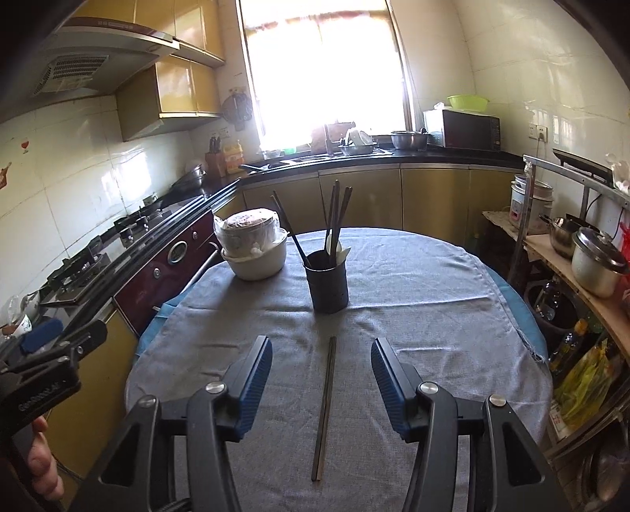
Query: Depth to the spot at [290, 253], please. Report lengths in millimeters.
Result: 714
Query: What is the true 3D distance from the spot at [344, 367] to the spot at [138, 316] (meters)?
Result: 0.533
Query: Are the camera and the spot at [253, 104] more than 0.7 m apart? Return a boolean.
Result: True
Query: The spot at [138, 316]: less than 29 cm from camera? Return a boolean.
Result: False
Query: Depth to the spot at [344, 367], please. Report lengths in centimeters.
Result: 36.3
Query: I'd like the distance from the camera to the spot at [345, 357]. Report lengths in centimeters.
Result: 38.1
